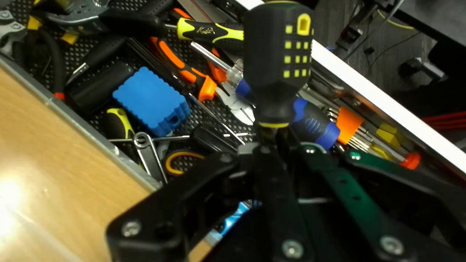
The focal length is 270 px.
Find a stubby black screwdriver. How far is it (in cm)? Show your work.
Location: (276, 61)
Opposite edges: (243, 63), (311, 63)
Apparent size = 311 - 243 = 68 px
True size ≈ 3.8 cm
Depth = focal length × true size / apparent size = 270 × 3.8 / 68 = 15.1 cm
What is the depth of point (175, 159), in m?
0.34
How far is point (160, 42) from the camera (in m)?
0.36
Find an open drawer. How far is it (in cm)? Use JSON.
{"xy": [350, 75], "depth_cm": 34.6}
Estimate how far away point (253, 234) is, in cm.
7.5
